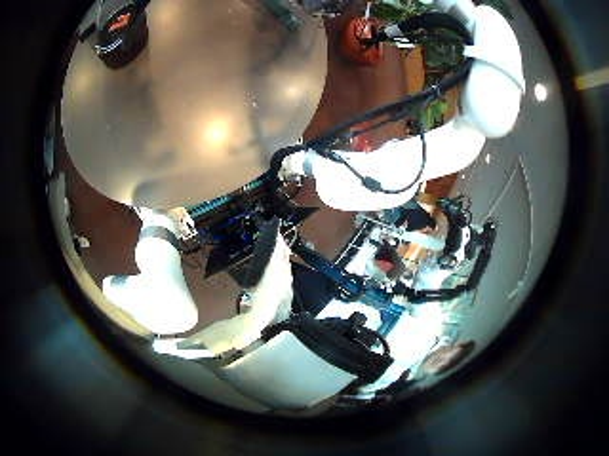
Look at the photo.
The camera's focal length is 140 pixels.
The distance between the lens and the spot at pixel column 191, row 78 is 22.4 centimeters.
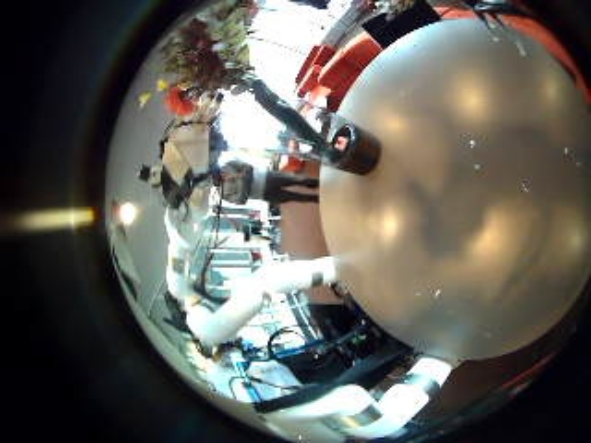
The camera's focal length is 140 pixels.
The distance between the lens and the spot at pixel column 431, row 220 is 22.5 centimeters.
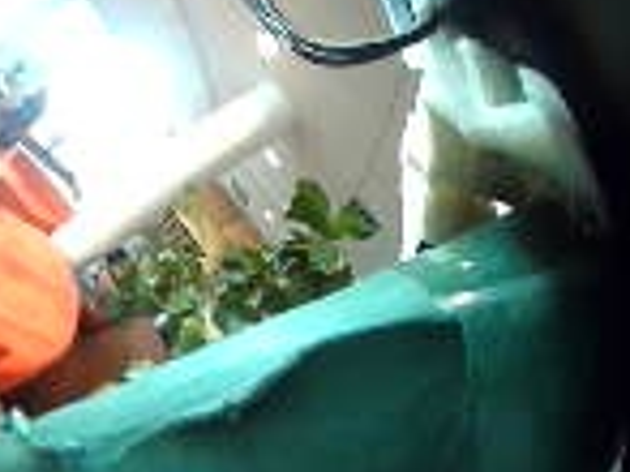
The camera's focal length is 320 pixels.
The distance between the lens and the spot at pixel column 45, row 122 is 416.3 centimeters.
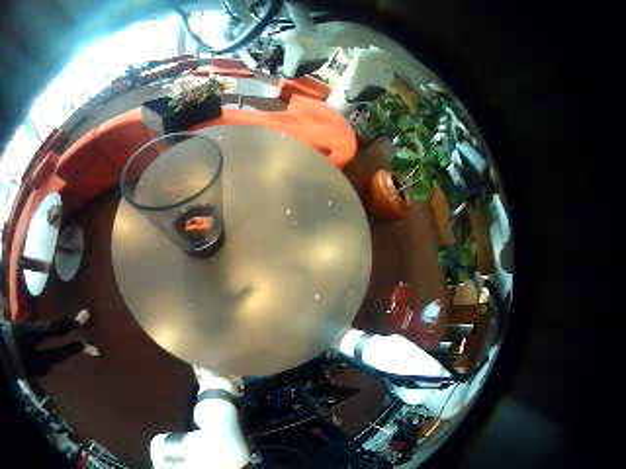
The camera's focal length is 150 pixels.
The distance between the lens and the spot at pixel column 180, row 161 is 15.5 centimeters.
